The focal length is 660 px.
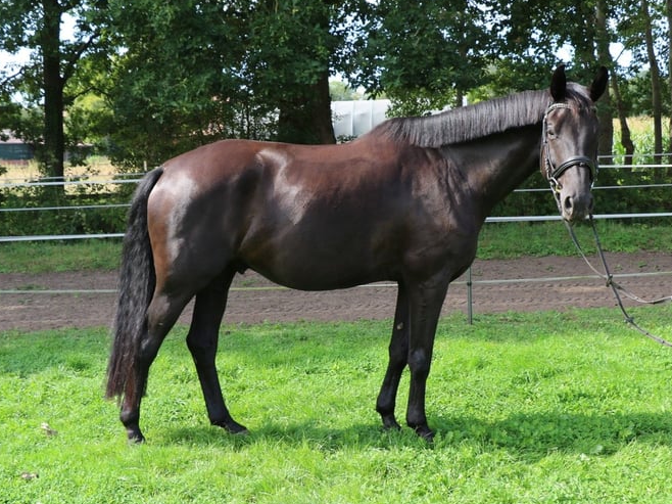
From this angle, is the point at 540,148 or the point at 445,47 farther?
the point at 445,47

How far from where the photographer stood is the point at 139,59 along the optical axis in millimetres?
11492

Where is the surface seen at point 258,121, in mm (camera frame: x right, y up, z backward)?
(-1475, 2499, -12573)

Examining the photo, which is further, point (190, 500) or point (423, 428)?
point (423, 428)

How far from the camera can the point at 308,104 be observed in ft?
39.0

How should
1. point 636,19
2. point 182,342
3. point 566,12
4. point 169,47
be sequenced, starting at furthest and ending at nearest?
point 636,19
point 566,12
point 169,47
point 182,342

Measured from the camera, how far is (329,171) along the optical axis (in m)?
3.76

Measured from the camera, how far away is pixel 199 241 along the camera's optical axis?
3638mm

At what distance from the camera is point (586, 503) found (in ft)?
10.1

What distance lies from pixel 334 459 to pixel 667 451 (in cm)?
181

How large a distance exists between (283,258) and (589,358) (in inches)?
115

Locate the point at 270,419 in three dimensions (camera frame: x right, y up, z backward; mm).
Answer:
(-419, -1064, -4193)

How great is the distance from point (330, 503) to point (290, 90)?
7816 mm

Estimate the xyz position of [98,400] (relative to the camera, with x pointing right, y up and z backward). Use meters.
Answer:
(-1.64, -1.02, -4.54)

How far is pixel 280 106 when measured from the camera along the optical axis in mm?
12008

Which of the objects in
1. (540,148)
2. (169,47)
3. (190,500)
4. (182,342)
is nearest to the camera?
(190,500)

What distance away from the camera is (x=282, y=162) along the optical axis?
3791 millimetres

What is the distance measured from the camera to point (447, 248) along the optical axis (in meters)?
3.72

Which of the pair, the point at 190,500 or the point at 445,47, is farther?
the point at 445,47

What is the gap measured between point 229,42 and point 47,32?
4.28 m

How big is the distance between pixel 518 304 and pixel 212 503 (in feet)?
18.1

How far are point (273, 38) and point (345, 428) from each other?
265 inches

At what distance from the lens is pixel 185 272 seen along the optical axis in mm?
3655
